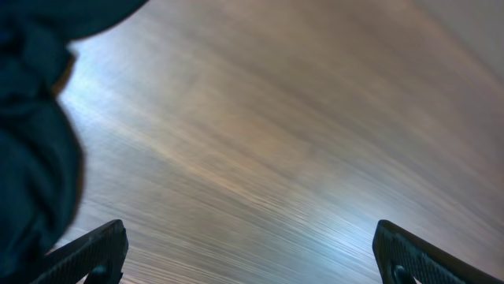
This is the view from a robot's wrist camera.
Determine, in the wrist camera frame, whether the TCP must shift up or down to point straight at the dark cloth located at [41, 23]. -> up
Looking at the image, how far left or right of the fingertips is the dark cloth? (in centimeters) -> left: 19 cm
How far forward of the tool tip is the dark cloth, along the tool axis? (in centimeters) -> 18 cm
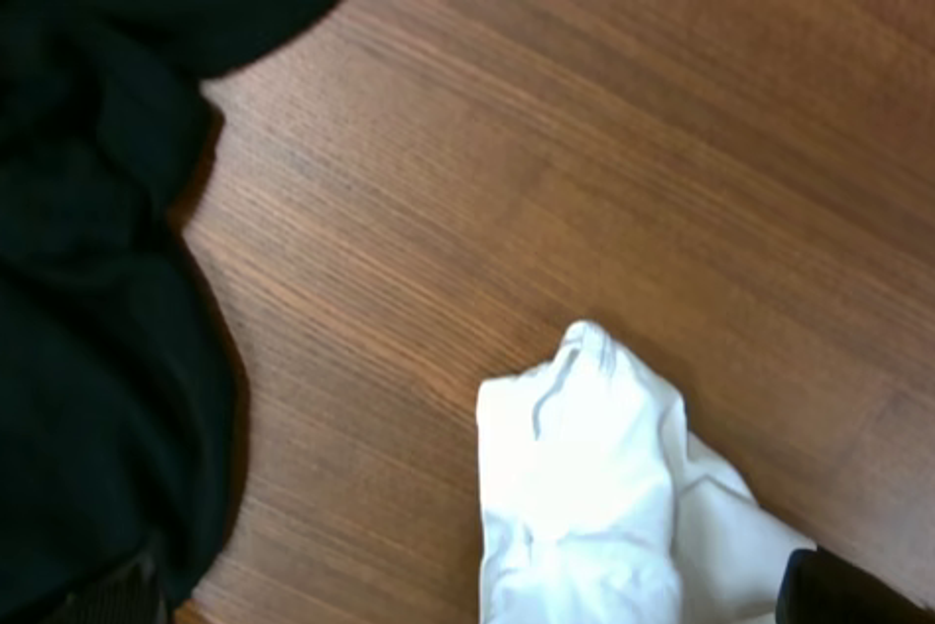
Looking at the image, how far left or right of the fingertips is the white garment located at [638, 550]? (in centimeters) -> right: 6 cm
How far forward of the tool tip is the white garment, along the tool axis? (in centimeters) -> 10 cm
